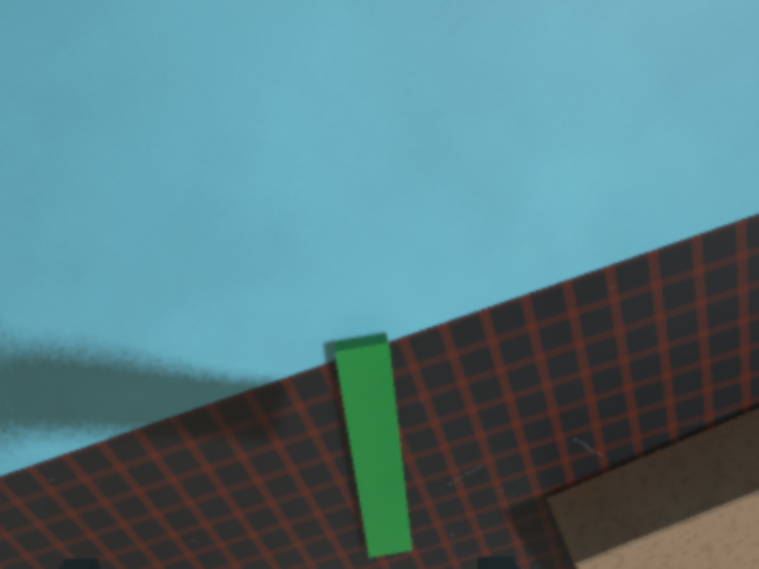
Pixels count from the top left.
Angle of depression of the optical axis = 56°
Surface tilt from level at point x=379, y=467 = 0°
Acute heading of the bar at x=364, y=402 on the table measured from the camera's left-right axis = 84°
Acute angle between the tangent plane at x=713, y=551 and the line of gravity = 90°
